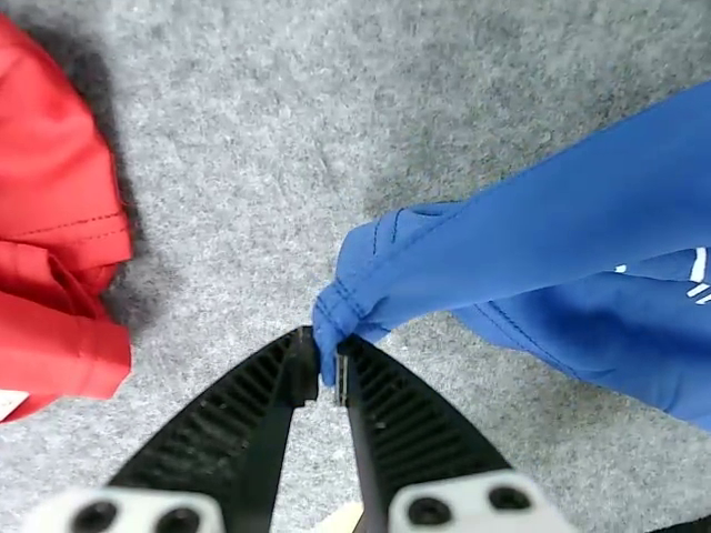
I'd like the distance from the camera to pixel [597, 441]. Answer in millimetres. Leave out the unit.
245

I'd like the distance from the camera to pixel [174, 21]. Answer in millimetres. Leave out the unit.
160

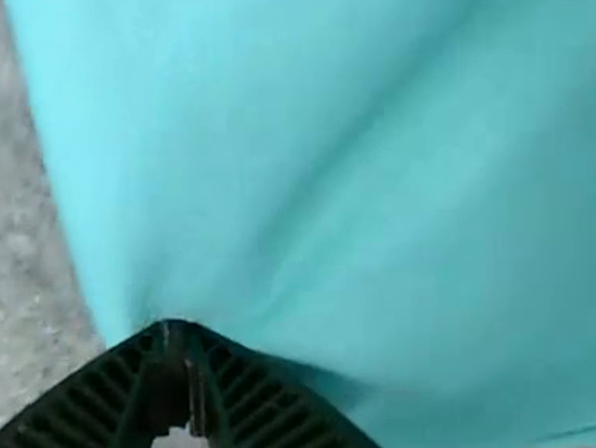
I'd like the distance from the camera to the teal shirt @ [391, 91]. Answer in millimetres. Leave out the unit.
115

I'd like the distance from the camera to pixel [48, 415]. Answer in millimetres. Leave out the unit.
98

